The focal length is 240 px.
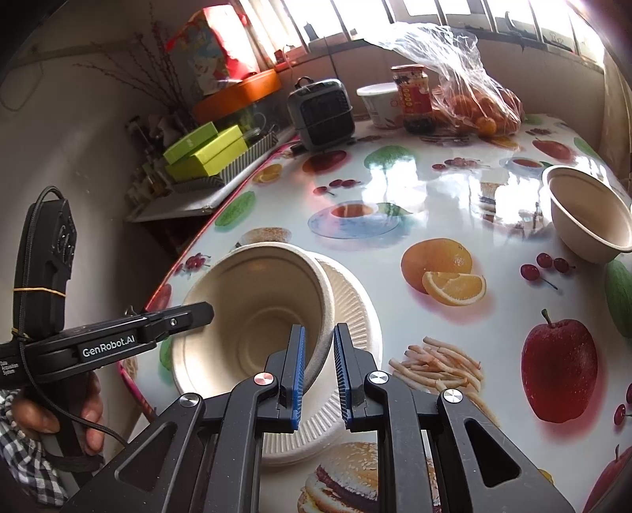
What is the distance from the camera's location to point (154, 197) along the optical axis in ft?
2.659

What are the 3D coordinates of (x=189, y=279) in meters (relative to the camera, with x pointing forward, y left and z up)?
(0.316, 0.182, -0.016)

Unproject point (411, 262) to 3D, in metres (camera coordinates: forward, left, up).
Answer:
(0.205, -0.086, 0.006)

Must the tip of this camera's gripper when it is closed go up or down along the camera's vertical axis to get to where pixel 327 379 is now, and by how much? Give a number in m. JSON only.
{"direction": "down", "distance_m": 0.037}

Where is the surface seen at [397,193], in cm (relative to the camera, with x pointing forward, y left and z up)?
(27.5, -10.0, 9.2)

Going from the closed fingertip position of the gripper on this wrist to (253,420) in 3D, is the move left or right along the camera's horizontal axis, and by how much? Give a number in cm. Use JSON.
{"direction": "left", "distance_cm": 1.9}

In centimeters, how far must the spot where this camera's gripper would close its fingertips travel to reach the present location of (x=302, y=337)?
2.1

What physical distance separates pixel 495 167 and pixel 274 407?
14.52 inches

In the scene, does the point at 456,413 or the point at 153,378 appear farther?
the point at 153,378

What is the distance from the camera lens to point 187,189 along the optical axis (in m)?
0.638

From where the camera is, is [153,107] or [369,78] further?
[153,107]

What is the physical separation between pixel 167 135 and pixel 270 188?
0.760 meters

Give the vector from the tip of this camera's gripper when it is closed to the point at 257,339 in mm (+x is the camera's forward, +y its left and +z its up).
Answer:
(57, 47, -20)

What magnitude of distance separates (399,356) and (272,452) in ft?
0.361

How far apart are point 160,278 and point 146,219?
1.333ft

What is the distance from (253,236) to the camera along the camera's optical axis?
32.3 centimetres

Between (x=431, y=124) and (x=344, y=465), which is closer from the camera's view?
(x=344, y=465)

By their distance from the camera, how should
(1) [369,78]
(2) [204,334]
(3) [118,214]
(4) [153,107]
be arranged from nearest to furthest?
(2) [204,334], (1) [369,78], (4) [153,107], (3) [118,214]

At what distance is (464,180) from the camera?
0.818 ft

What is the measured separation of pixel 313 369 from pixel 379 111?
486 mm

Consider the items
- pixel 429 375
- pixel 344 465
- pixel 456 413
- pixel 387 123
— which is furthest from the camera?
pixel 387 123

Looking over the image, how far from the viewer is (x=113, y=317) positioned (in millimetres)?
819

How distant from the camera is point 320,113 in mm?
379

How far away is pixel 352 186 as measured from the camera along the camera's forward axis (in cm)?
31.7

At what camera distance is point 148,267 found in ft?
3.173

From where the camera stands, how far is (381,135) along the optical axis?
41.1 centimetres

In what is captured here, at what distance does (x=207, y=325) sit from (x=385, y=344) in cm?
13.7
